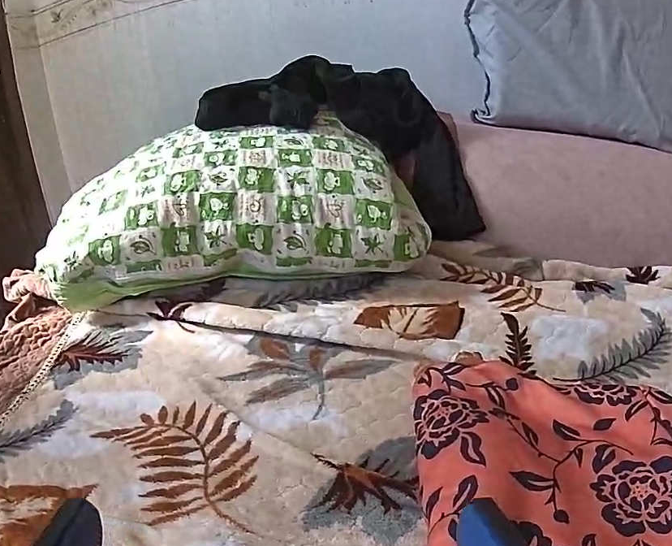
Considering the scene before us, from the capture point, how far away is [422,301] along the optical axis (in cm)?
63.3

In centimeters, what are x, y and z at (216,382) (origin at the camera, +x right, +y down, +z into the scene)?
(-12.1, 11.0, 48.7)

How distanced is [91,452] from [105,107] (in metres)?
0.94

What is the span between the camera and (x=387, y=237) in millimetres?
610

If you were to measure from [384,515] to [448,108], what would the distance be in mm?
813

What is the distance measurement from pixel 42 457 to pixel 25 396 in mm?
117

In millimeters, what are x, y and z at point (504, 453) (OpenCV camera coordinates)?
(114, 114, 301)

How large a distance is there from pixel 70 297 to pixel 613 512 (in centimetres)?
64.0

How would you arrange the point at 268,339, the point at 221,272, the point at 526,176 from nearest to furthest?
the point at 268,339, the point at 221,272, the point at 526,176

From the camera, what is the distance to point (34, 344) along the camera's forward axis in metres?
0.57

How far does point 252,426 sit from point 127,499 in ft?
0.43

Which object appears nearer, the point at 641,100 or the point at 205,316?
the point at 205,316

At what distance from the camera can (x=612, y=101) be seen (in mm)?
742

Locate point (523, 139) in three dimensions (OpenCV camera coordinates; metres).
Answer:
(0.308, -0.227, 0.760)

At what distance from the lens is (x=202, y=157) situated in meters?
0.64

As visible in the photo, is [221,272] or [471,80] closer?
[221,272]

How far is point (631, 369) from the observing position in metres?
0.49

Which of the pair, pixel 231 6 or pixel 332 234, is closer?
pixel 332 234

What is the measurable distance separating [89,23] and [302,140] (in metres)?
0.73

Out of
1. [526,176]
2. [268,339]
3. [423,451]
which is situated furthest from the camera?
[526,176]

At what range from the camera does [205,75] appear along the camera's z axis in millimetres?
1003

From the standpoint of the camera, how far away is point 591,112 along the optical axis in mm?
755

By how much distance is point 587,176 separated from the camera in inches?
27.70
